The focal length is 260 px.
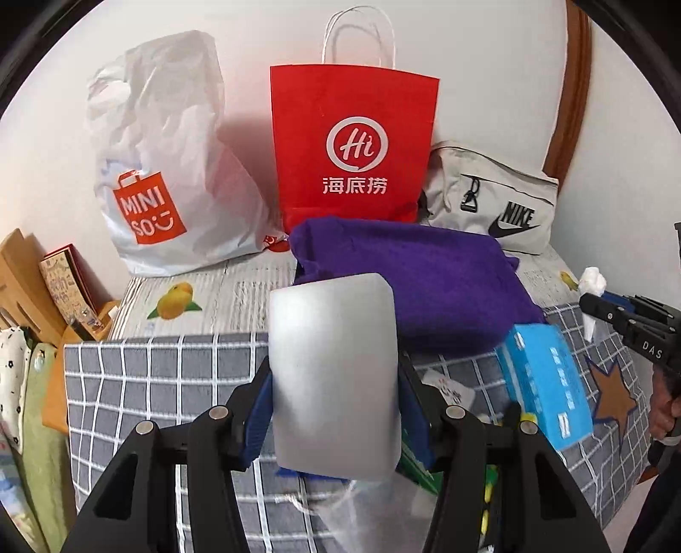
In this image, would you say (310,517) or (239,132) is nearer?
(310,517)

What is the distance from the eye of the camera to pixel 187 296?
323mm

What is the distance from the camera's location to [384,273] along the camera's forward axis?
14.31 inches

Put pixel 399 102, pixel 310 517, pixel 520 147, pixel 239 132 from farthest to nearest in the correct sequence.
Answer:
pixel 520 147 > pixel 239 132 > pixel 399 102 > pixel 310 517

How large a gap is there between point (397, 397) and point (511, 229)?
1.509ft

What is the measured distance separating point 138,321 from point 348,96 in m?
0.412

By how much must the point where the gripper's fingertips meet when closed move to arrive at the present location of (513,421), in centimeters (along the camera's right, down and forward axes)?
(13.6, 6.2, 1.9)

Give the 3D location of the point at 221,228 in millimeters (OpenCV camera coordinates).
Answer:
(-148, -86, 307)

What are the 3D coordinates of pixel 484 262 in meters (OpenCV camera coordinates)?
(0.251, -0.056, 0.390)

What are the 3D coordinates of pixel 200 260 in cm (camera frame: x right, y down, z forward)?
(-18.9, -4.9, 32.9)

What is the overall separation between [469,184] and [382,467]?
0.448 metres

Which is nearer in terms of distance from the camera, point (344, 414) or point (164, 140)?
point (344, 414)

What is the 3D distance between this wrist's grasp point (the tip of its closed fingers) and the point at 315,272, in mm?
197

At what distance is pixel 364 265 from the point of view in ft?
1.221

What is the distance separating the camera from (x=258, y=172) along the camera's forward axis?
40.7 centimetres

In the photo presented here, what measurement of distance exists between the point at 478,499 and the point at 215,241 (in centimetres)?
35.9

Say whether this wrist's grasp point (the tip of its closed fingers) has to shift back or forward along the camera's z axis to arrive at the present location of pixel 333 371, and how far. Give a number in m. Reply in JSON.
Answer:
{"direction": "back", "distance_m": 0.038}

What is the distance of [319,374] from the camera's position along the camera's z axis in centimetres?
9.3

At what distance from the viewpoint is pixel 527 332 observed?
0.784 feet

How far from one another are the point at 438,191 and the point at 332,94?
0.250 m

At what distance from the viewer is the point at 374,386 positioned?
9.0 cm

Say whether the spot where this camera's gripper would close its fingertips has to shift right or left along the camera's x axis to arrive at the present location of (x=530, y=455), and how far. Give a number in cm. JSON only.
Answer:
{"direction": "right", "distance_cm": 5.5}

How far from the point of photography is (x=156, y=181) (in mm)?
216

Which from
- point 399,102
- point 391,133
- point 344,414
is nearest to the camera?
point 344,414

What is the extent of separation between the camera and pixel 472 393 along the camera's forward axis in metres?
0.249

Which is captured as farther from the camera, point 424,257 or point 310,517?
point 424,257

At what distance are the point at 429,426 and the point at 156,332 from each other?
0.337 meters
